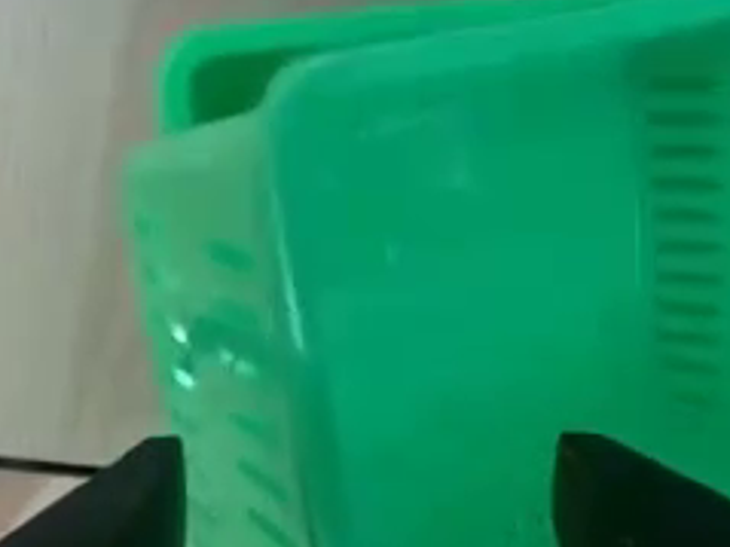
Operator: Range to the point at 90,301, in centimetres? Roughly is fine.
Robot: Close to 22 centimetres.
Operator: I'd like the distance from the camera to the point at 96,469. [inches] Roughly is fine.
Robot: Around 9 inches.
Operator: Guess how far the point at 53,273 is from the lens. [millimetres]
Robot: Around 214 millimetres.
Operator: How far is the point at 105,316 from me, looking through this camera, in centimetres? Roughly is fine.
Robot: Estimated at 22 centimetres.
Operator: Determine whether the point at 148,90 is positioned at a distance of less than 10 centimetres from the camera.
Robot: no
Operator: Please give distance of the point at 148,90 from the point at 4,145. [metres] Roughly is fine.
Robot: Looks like 0.03 metres.
